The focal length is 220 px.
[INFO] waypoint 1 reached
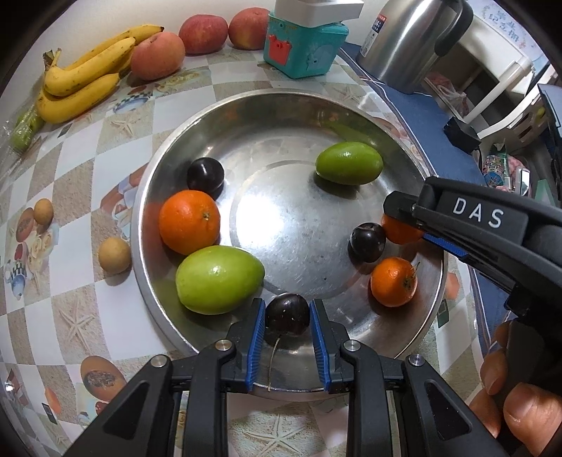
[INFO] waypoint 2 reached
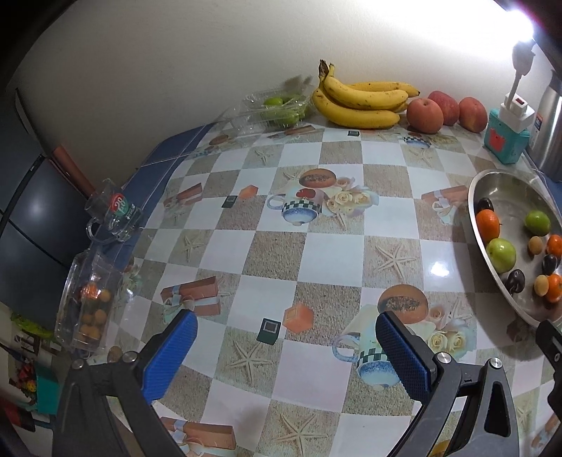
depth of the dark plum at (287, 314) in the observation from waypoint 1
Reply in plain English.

The distance from the camera to the dark plum at (287, 314) in the observation from waypoint 1 comes out to 11 centimetres.

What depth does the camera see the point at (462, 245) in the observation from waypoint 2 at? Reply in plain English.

Seen from the camera, the point at (462, 245) in the observation from waypoint 2 lies at a depth of 19 centimetres.

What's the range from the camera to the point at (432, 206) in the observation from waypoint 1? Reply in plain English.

The z-distance from the camera to the point at (432, 206) in the observation from waypoint 1 is 7 centimetres.

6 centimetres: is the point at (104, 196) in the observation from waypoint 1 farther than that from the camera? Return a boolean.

True

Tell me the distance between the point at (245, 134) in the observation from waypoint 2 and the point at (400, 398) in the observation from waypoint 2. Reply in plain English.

As the crow flies, the point at (245, 134) in the observation from waypoint 2 to the point at (400, 398) in the observation from waypoint 2 is 52 centimetres.

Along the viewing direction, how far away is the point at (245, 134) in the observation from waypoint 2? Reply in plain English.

In camera coordinates, the point at (245, 134) in the observation from waypoint 2 has a depth of 43 centimetres.

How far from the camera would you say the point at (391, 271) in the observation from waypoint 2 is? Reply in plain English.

The point at (391, 271) in the observation from waypoint 2 is at a depth of 20 centimetres.

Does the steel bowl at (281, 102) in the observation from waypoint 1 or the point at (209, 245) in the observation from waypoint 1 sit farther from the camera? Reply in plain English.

Out of the steel bowl at (281, 102) in the observation from waypoint 1 and the point at (209, 245) in the observation from waypoint 1, the one further from the camera is the steel bowl at (281, 102) in the observation from waypoint 1.

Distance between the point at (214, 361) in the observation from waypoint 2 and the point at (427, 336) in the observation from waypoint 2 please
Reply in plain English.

A straight line from the point at (214, 361) in the observation from waypoint 2 to the point at (427, 336) in the observation from waypoint 2 would be 22 centimetres long.

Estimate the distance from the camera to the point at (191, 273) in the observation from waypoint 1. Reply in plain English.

The point at (191, 273) in the observation from waypoint 1 appears at a camera distance of 10 centimetres.

